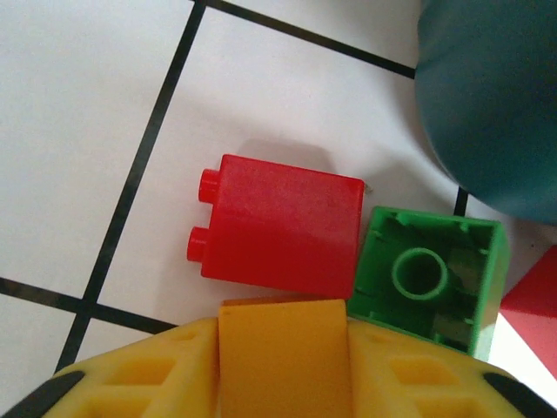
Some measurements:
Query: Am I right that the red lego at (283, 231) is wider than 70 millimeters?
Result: No.
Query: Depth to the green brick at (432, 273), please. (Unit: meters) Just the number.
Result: 0.097
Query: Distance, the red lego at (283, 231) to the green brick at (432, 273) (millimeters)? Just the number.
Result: 45
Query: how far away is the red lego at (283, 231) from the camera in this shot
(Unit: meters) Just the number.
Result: 0.087
